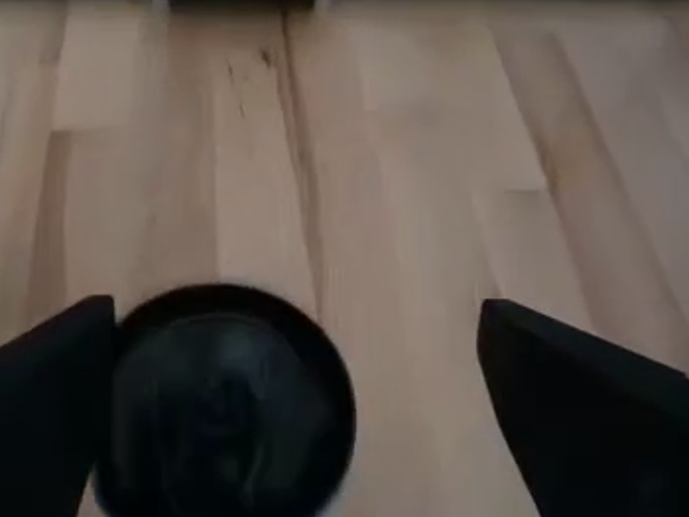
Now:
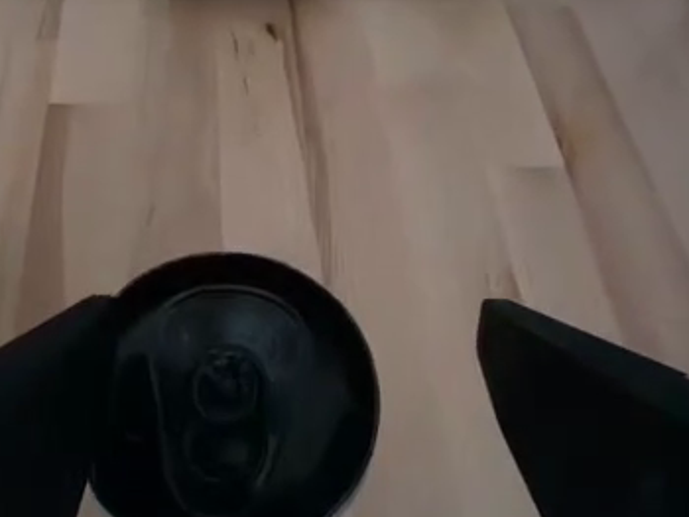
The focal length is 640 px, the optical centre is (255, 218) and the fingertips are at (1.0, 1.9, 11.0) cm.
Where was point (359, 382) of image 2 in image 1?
[339, 403]
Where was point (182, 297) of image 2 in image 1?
[177, 325]
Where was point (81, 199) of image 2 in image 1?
[83, 222]
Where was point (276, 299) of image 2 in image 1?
[265, 326]
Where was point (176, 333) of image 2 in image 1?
[172, 356]
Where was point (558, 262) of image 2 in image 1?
[541, 281]
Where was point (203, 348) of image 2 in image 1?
[197, 372]
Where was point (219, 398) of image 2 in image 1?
[211, 415]
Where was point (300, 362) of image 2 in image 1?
[286, 382]
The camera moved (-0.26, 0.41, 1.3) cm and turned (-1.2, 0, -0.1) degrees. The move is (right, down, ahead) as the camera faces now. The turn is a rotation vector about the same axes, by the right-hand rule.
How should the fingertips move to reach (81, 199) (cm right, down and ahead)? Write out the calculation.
Match in image 1: (83, 222)
Lens distortion: small
Without the rotation = (83, 222) rotated by (1.2, 0, 0.1) degrees = (83, 208)
Shift in y = 208 - 199 = 9 px, too small to triangulate
Estimated depth ≈ 31.7 cm
Right of the camera = (x - centre x) · depth / focal length = (81 - 255) · 31.7 / 640 = -8.6 cm
Down from the camera = (y - centre y) · depth / focal length = (199 - 218) · 31.7 / 640 = -0.9 cm
From the fingertips = (right, down, depth) - fingertips = (-8.6, -0.9, 31.7) - (1.0, 1.9, 11.0) = (-9.6, -2.8, 20.7) cm
If I closed now, would that point be between the fingertips? no
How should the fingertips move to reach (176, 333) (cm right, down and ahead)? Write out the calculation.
Match in image 1: (172, 356)
Lens distortion: small
Without the rotation = (172, 356) rotated by (1.2, 0, 0.1) degrees = (172, 342)
Shift in y = 342 - 333 = 9 px, too small to triangulate
Estimated depth ≈ 11.6 cm
Right of the camera = (x - centre x) · depth / focal length = (176 - 255) · 11.6 / 640 = -1.4 cm
Down from the camera = (y - centre y) · depth / focal length = (333 - 218) · 11.6 / 640 = 2.1 cm
From the fingertips = (right, down, depth) - fingertips = (-1.4, 2.1, 11.6) - (1.0, 1.9, 11.0) = (-2.4, 0.2, 0.6) cm
If I closed now, would that point be between the fingertips? maybe
